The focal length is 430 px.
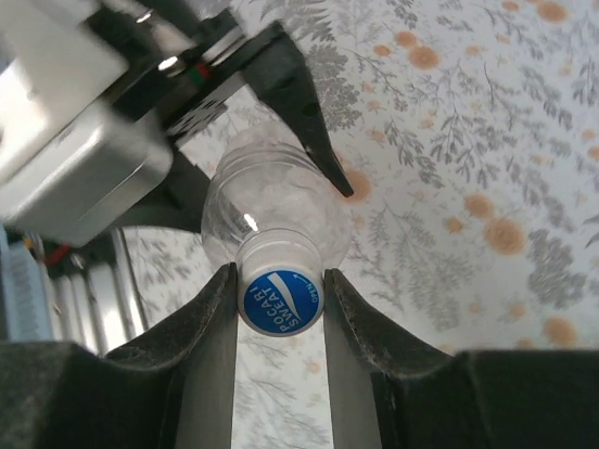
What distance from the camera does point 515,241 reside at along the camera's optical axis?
456 millimetres

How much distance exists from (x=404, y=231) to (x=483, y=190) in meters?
0.106

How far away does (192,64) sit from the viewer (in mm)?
147

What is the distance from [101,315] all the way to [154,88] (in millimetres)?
391

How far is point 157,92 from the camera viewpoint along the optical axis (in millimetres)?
102

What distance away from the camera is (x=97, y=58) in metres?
0.089

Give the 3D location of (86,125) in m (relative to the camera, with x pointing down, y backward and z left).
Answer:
(-0.023, -0.096, 0.049)

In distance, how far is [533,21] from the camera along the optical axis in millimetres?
590

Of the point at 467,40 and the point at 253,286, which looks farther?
the point at 467,40

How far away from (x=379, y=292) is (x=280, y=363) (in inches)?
13.27

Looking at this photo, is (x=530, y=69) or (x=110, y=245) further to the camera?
(x=530, y=69)

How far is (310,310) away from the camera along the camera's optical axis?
10.2 cm

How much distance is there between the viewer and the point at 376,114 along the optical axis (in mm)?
528

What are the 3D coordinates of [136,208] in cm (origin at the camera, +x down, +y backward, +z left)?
(-0.7, -18.2, 7.0)

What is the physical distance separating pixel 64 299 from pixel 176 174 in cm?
30.1

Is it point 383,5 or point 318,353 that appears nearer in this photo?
point 318,353

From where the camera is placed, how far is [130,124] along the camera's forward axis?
0.338 feet

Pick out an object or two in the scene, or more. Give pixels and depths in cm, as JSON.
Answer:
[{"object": "blue cap", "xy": [279, 304], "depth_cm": 10.6}]
